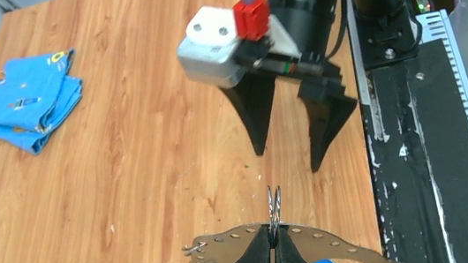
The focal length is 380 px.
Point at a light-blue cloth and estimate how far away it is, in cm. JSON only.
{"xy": [29, 101], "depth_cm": 64.4}
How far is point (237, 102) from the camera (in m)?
0.339
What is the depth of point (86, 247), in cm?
52.6
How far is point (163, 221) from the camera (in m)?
0.507
